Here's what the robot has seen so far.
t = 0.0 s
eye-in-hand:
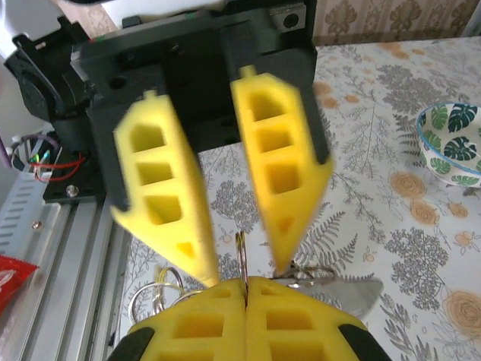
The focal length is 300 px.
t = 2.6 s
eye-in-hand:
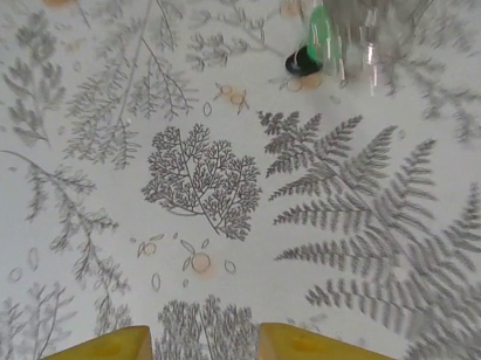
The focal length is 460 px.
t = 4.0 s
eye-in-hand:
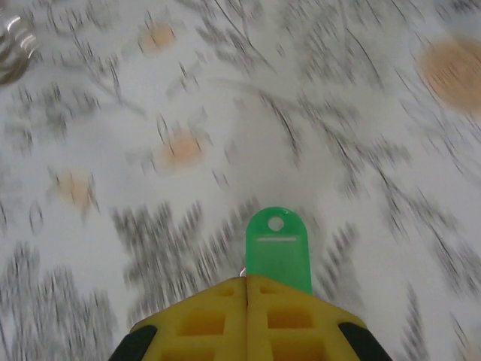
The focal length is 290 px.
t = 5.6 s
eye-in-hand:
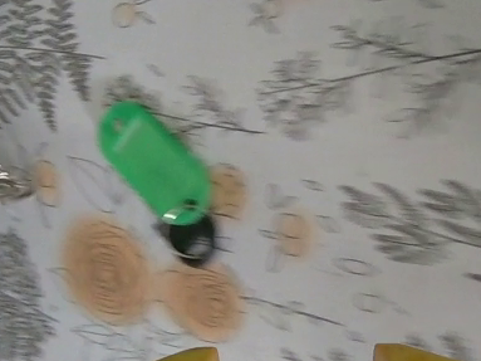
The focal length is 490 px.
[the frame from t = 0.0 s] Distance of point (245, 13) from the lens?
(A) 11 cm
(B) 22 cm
(A) 11 cm
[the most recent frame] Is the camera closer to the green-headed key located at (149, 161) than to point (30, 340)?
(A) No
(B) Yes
(B) Yes
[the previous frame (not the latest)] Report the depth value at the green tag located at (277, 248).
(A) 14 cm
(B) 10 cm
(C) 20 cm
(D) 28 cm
(B) 10 cm
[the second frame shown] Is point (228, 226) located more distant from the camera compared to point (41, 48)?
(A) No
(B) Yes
(A) No
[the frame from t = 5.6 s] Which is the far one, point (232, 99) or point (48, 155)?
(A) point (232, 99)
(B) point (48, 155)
(B) point (48, 155)
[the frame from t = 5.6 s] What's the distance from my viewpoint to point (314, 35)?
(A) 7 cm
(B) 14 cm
(B) 14 cm
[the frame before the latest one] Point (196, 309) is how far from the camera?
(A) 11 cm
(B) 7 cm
(B) 7 cm
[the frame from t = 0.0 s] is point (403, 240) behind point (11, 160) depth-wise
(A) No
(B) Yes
(A) No
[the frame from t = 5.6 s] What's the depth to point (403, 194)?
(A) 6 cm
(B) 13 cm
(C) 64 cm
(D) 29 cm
(B) 13 cm
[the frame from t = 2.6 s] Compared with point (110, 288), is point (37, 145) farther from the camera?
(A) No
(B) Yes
(B) Yes
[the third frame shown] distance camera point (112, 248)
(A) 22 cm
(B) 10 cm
(B) 10 cm
